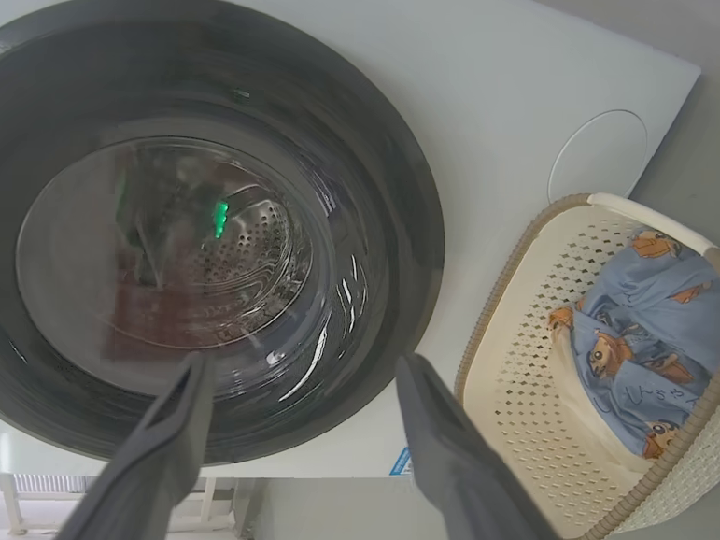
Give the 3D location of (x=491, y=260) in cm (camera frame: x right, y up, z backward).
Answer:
(13.9, 0.9, -52.3)

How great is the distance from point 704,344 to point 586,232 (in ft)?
0.483

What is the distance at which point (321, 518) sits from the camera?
1228 mm

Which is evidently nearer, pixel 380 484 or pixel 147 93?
pixel 147 93

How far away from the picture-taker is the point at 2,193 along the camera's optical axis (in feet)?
1.073

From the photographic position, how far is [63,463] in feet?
1.613

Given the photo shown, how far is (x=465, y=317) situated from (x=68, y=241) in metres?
0.427

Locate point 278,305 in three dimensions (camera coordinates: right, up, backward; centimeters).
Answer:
(-9.5, -4.1, -52.3)

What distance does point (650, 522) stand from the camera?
1.377 feet

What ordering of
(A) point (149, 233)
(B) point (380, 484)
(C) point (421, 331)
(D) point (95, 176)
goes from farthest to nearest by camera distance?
(B) point (380, 484)
(C) point (421, 331)
(A) point (149, 233)
(D) point (95, 176)

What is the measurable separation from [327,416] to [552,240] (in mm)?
307

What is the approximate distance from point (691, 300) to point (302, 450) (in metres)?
0.447

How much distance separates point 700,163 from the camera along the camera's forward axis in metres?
0.502

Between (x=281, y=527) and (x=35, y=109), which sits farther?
(x=281, y=527)

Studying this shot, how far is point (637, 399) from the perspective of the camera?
0.434 meters

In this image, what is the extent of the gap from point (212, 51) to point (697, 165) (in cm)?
47.1

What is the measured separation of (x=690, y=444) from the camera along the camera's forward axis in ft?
1.060

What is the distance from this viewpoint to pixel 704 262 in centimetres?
38.9

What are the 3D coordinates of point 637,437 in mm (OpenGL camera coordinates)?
(237, -145, -410)

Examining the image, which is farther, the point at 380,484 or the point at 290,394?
the point at 380,484

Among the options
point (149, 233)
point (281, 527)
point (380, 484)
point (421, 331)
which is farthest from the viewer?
point (281, 527)

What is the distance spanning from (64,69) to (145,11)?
67 millimetres

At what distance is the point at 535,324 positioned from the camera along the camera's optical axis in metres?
0.548
